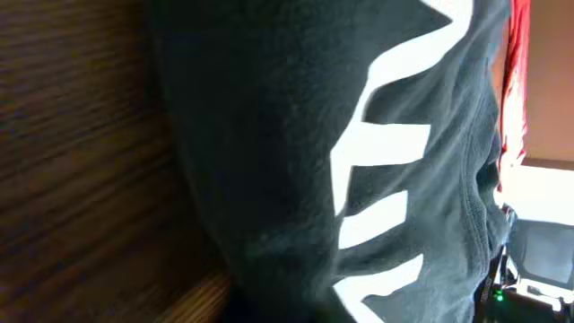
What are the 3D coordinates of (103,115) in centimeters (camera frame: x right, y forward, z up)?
(-4.9, 7.7, 1.2)

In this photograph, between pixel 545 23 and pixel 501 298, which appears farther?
pixel 545 23

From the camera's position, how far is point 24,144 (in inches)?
2.50

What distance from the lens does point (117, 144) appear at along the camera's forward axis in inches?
3.12

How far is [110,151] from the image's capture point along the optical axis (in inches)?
3.08

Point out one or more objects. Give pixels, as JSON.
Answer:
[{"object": "shirt", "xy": [296, 143]}]

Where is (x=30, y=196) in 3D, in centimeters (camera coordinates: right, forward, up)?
(-5.8, 6.5, -0.8)

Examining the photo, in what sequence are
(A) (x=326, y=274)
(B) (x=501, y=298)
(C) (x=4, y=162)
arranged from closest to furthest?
(C) (x=4, y=162) < (A) (x=326, y=274) < (B) (x=501, y=298)

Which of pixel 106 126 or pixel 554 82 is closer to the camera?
pixel 106 126

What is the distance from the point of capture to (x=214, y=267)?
0.347 feet

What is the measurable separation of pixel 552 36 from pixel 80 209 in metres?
0.884

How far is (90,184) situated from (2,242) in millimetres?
20

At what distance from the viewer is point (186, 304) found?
95 millimetres

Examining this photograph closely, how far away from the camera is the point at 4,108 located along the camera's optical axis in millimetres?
61

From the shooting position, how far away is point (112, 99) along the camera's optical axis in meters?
0.078

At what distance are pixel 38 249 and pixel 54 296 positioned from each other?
1.2cm

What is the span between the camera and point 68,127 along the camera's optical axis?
7.2 cm
